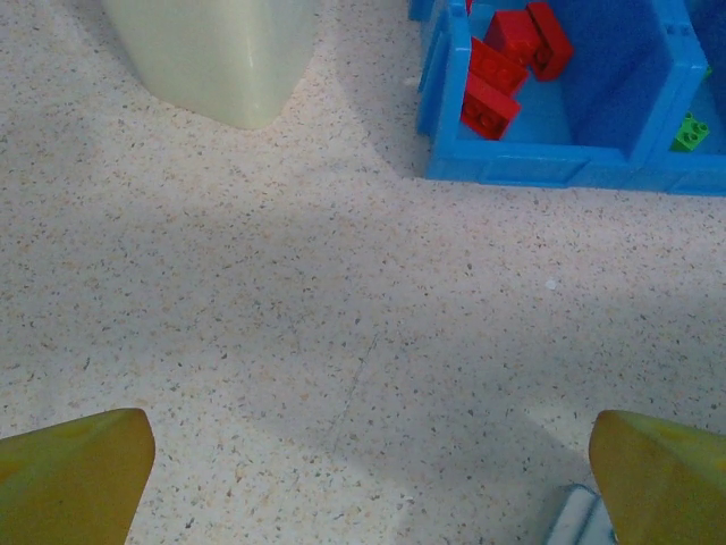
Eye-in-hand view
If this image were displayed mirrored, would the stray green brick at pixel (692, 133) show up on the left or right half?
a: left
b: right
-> a: left
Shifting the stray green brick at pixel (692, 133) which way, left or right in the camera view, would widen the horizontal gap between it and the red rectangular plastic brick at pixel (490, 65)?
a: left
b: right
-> b: right
